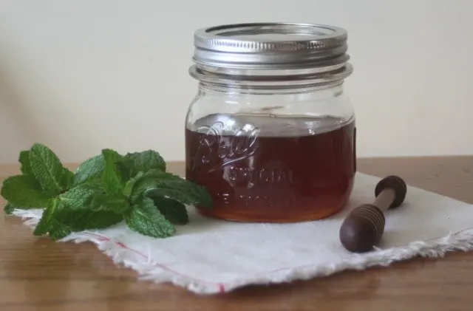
What is the maximum extent of the silver metal lid? Report lengths in millimeters.
Answer: 88 mm
At what distance from the camera does the wooden honey dipper appear? Report lengths in millimeters.
Answer: 617 mm
Between the wooden honey dipper at pixel <372, 216> and the silver metal lid at pixel <271, 46>, how far is it? Report lengths in millimeters.
Answer: 112 mm
Quick check: width of the glass jar at pixel <271, 122>? Report lengths in millimeters.
Answer: 99 mm
Checking: how far is the glass jar at pixel <271, 122> from the amber liquid at pixel <273, 168>? Report lengths in millimeters.
Answer: 41 mm
Please, the length of the amber liquid? Report lengths in millimeters.
Answer: 99 mm
